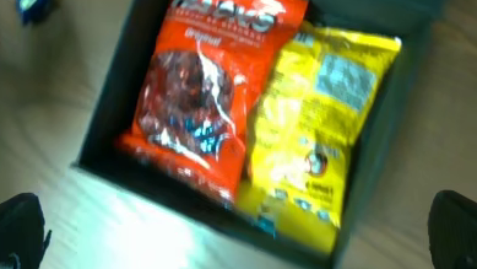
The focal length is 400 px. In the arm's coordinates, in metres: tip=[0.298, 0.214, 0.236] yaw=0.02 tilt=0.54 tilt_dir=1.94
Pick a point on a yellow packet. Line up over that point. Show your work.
Yellow packet: pixel (334, 62)
Spot straight below the gripper: (286, 147)
Error right in the image ≈ 0.034 m
Error up in the image ≈ 0.062 m
Image right, in the arm's axes = (cos(yaw), sin(yaw)) = (cos(0.02), sin(0.02)) = (1.000, 0.020)
Image up, in the arm's axes = (-sin(yaw), cos(yaw)) = (-0.020, 1.000)
Move = error right · image right + error up · image up = 0.034 · (1.000, 0.020) + 0.062 · (-0.020, 1.000) = (0.033, 0.063) m
New position = tip + move = (0.298, 0.214) + (0.033, 0.063) = (0.331, 0.277) m
Distance to move = √(0.033² + 0.063²) = 0.071 m
Already lined up (within 0.02 m)? 0.071 ≥ 0.02, so no
